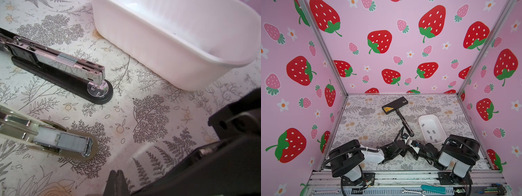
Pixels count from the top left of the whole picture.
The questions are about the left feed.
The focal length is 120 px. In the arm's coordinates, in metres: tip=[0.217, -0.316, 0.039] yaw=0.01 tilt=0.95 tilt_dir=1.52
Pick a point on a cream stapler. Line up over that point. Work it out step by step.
Cream stapler: pixel (9, 118)
Spot straight below the gripper: (113, 176)
Error right in the picture ≈ -0.090 m
Error up in the picture ≈ 0.043 m
Picture right, in the arm's axes = (cos(yaw), sin(yaw)) = (cos(0.01), sin(0.01)) = (1.000, 0.010)
Picture up, in the arm's axes = (-sin(yaw), cos(yaw)) = (-0.010, 1.000)
Move = error right × picture right + error up × picture up = -0.090 × (1.000, 0.010) + 0.043 × (-0.010, 1.000) = (-0.090, 0.042) m
Target = tip + move = (0.217, -0.316) + (-0.090, 0.042) = (0.127, -0.274) m
Length of the move = √((-0.090)² + 0.042²) = 0.099 m
Lined up before the move (within 0.02 m)? 0.099 ≥ 0.02, so no
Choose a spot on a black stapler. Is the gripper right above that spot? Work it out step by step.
Black stapler: pixel (41, 54)
Spot straight below the gripper: (113, 176)
Error right in the picture ≈ -0.092 m
Error up in the picture ≈ 0.128 m
Picture right, in the arm's axes = (cos(yaw), sin(yaw)) = (cos(0.01), sin(0.01)) = (1.000, 0.010)
Picture up, in the arm's axes = (-sin(yaw), cos(yaw)) = (-0.010, 1.000)
Move = error right × picture right + error up × picture up = -0.092 × (1.000, 0.010) + 0.128 × (-0.010, 1.000) = (-0.093, 0.127) m
Target = tip + move = (0.217, -0.316) + (-0.093, 0.127) = (0.124, -0.189) m
Length of the move = √((-0.093)² + 0.127²) = 0.157 m
Lined up (within 0.02 m)? 0.157 ≥ 0.02, so no
